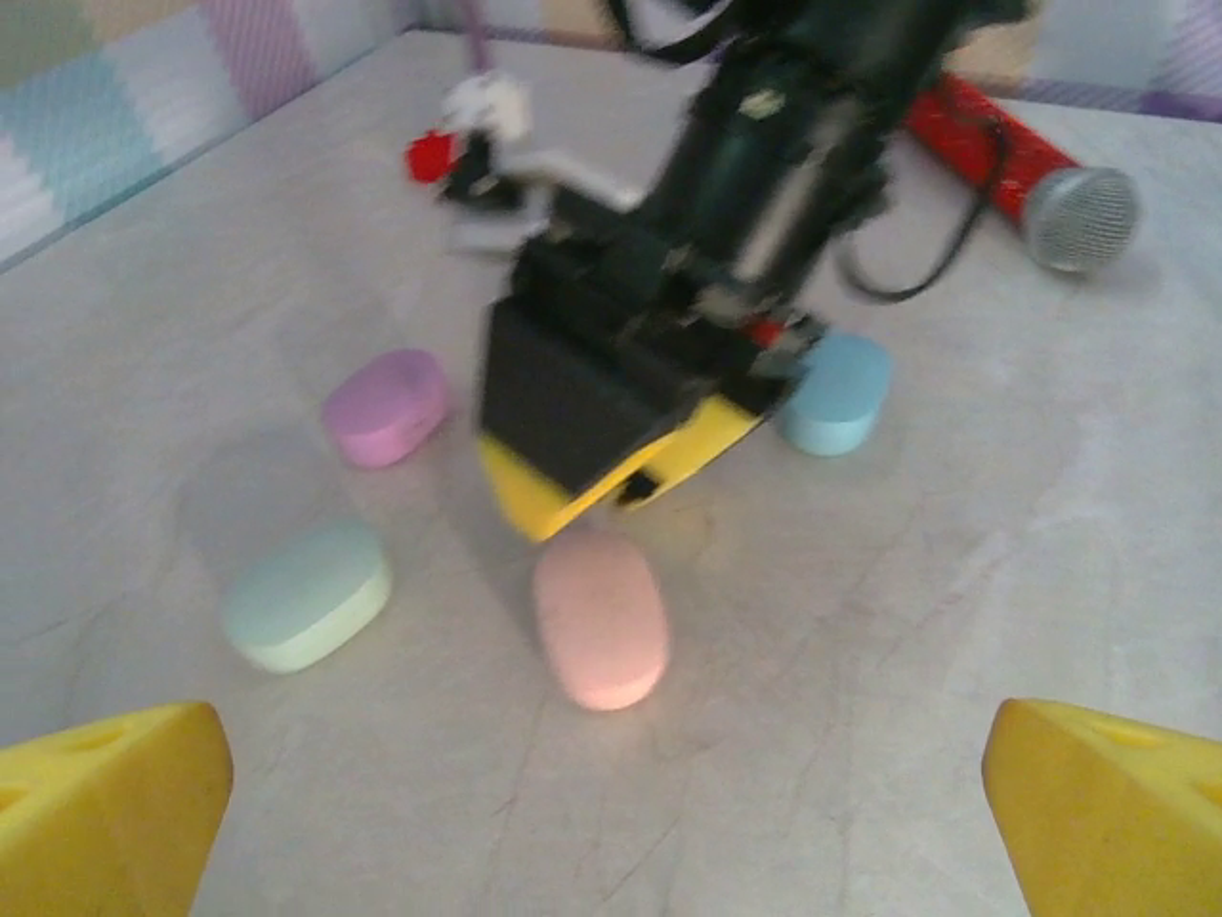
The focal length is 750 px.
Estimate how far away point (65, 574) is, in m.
0.30
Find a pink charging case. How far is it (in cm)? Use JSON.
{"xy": [392, 402], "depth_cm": 32.1}
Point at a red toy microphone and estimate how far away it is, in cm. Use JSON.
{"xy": [1075, 211], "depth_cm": 37.0}
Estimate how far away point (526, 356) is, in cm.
20.0
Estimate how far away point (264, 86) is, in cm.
62.2
